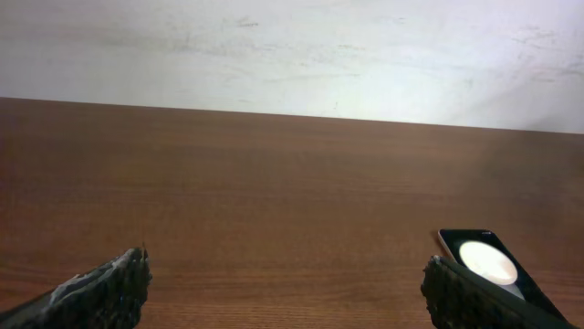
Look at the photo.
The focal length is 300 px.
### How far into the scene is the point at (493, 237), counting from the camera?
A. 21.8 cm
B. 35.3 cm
B

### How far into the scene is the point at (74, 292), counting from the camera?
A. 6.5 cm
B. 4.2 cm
A

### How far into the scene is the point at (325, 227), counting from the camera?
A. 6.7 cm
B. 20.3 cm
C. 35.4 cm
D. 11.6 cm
C

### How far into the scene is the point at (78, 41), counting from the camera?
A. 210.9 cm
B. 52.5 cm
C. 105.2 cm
B

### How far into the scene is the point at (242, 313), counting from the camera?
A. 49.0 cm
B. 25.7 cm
B

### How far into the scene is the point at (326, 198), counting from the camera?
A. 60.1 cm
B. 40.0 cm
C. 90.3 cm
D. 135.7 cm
B

